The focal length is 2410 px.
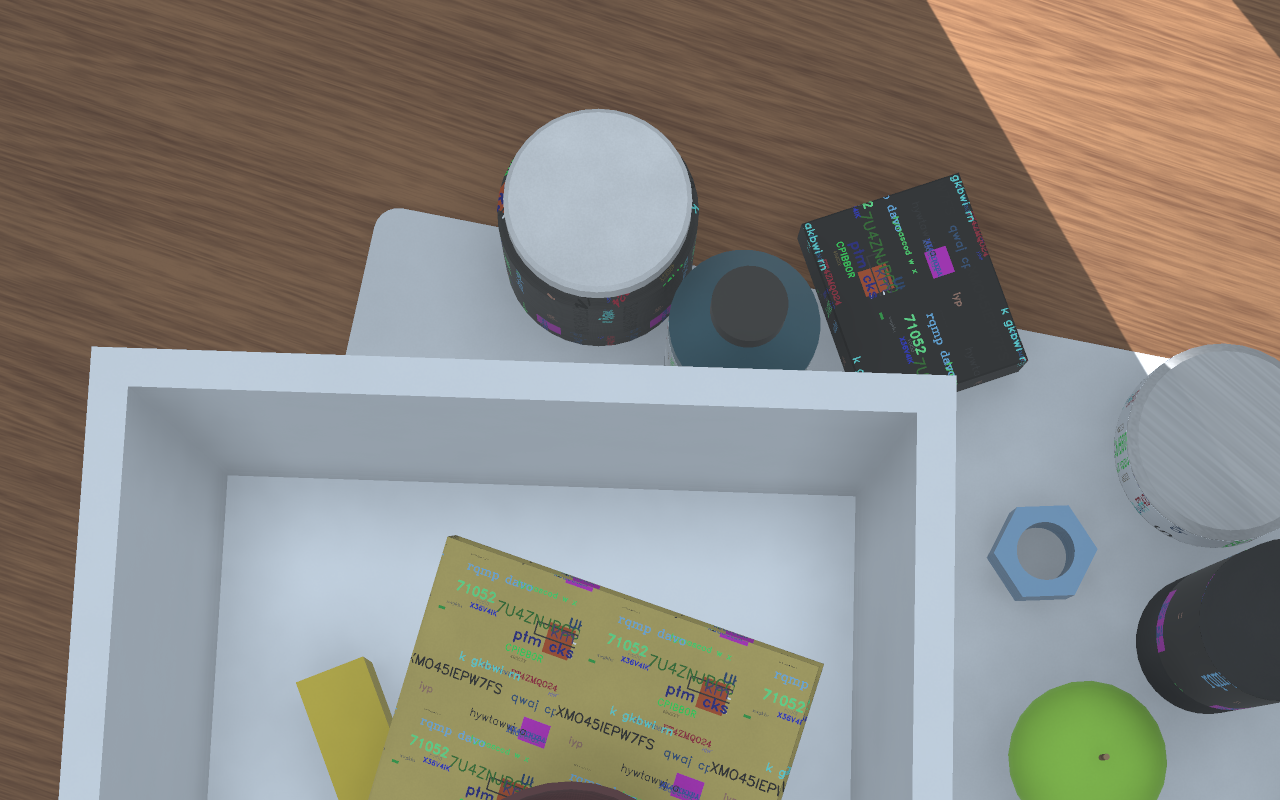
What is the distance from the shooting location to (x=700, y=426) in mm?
877

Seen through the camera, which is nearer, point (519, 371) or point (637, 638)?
point (519, 371)

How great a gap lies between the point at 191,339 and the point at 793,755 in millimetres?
330

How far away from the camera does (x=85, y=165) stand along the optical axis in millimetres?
1073

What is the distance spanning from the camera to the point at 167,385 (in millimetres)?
832

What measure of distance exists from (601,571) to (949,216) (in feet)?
0.706

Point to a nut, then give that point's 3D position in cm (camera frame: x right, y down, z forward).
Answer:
(1064,531), at (18.2, 5.6, 103.0)

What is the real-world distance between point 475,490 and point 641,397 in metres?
0.228

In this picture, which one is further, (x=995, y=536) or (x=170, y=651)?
(x=995, y=536)

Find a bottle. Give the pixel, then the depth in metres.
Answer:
(743, 315), 0.934 metres

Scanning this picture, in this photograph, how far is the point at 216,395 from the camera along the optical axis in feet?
2.771

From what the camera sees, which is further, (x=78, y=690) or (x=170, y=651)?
(x=170, y=651)

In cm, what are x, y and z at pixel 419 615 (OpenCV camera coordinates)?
(-9.5, 9.3, 103.6)

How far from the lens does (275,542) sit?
1041 millimetres

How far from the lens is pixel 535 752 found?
0.950m

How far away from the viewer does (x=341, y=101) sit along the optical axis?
3.542ft

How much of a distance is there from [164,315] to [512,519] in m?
0.179

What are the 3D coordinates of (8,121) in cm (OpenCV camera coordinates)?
(-28.2, -12.5, 107.7)

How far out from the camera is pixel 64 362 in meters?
1.058
